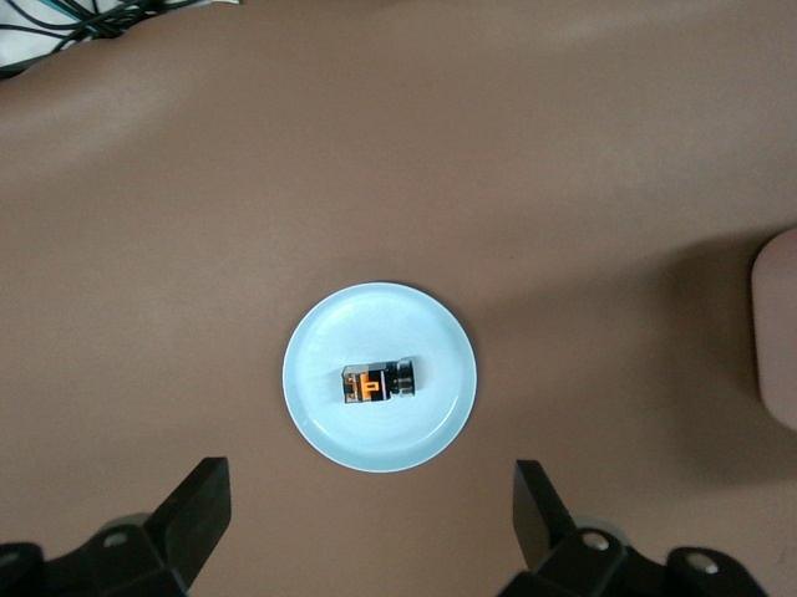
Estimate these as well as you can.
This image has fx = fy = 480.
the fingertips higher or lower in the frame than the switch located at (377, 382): lower
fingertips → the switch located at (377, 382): 279 mm
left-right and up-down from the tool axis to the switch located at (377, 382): left by 13 mm, down by 34 mm
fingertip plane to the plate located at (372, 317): 305 mm
